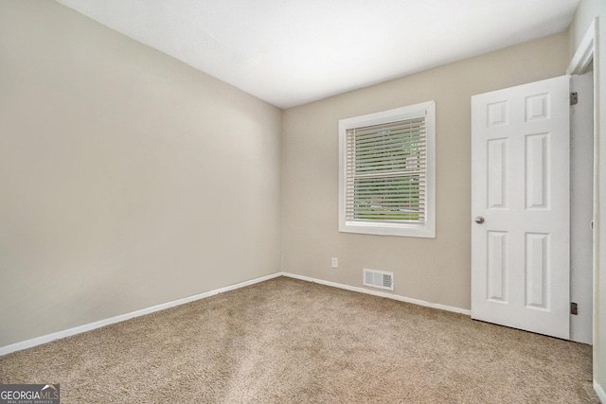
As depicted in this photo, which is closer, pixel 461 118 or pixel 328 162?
pixel 461 118

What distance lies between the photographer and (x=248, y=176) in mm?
3607

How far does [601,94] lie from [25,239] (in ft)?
12.6

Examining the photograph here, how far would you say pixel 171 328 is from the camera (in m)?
2.28

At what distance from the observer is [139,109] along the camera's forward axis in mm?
2529

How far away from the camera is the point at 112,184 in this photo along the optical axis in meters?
2.35

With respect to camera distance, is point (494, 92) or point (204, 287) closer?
point (494, 92)

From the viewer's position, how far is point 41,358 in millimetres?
1800

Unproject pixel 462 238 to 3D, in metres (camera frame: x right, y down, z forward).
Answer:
(1.60, 0.37, 2.66)

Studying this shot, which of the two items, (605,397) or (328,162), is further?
(328,162)

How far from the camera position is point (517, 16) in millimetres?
2109

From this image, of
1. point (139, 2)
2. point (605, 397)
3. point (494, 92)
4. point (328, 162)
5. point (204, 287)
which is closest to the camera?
point (605, 397)

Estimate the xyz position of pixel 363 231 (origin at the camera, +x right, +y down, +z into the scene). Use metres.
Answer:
(0.75, 0.36, 3.31)

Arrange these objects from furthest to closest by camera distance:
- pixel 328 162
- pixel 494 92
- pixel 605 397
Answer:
pixel 328 162 > pixel 494 92 > pixel 605 397

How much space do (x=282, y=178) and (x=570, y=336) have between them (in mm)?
3453

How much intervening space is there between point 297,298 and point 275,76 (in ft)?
8.52

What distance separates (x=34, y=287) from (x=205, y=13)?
2.45 meters

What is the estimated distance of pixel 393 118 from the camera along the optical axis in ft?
10.3

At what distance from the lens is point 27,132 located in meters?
1.93

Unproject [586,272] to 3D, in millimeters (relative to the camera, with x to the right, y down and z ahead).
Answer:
(2202, 551, 2066)

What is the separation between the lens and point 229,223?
3.36 metres

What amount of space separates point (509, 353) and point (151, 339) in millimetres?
2686

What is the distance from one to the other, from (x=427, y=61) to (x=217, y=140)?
2.47 metres
